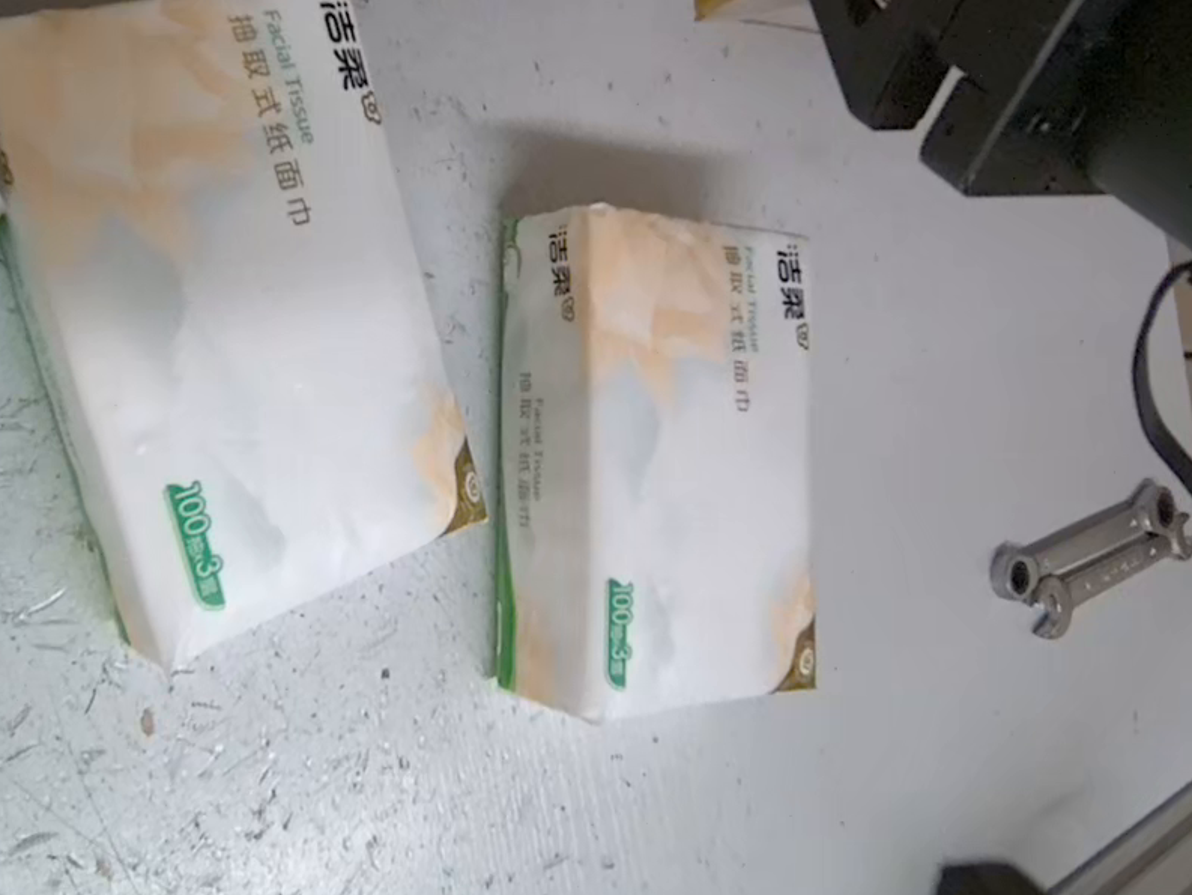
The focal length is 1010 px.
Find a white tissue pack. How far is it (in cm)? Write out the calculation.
Location: (654, 318)
Edge pixels: (502, 462), (807, 462)
Size in pixels = 807 − 502 = 305 px
Real size ≈ 9.2 cm
Distance = focal length × real size / size in pixels = 1010 × 9.2 / 305 = 30.5 cm
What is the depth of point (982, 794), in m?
0.422
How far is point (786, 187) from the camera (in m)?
0.388
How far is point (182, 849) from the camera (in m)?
0.264
